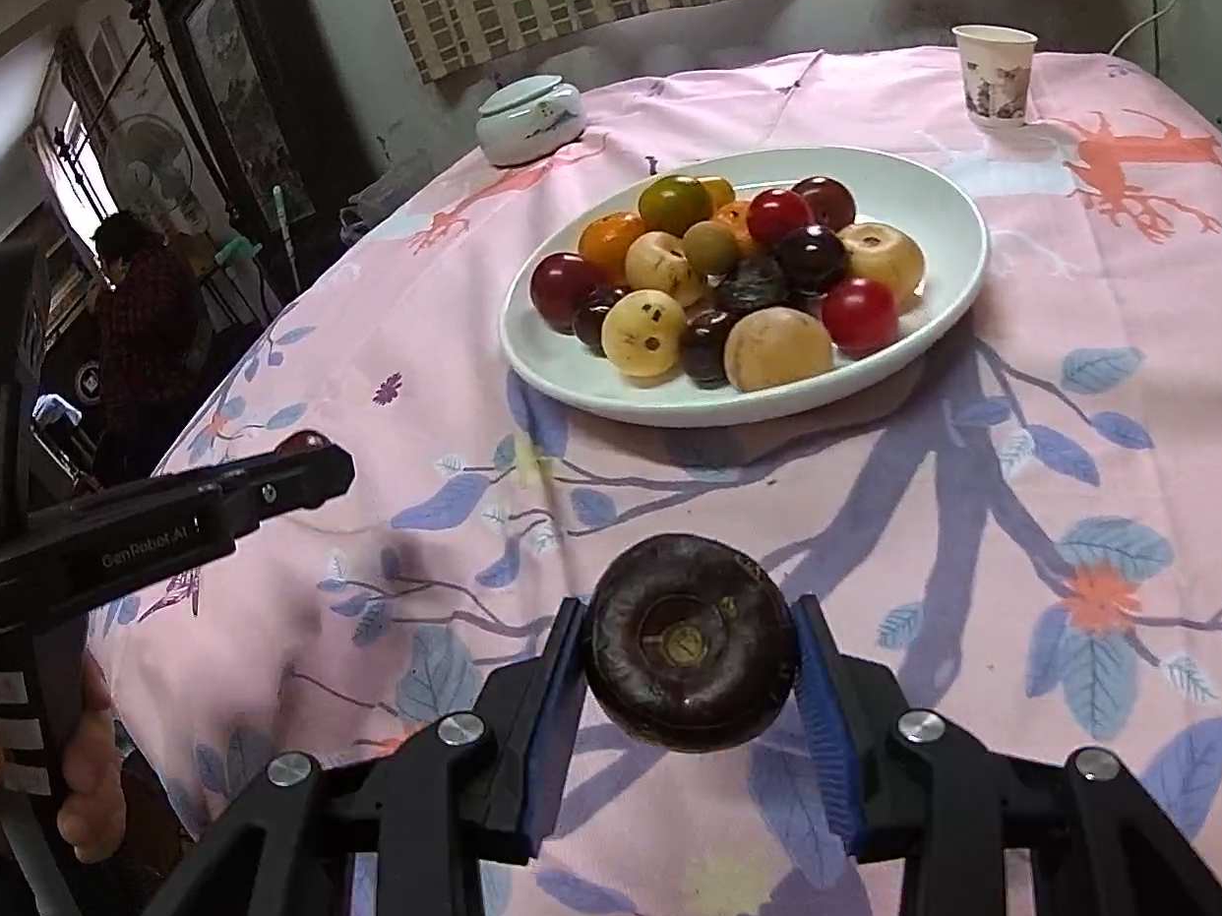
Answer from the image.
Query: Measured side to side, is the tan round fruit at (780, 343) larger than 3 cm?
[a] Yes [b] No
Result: [a]
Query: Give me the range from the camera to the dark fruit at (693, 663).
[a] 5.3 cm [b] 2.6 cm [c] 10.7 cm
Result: [c]
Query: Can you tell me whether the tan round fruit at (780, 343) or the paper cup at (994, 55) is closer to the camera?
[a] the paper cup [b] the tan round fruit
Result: [b]
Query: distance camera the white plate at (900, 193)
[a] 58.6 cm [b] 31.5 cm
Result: [b]
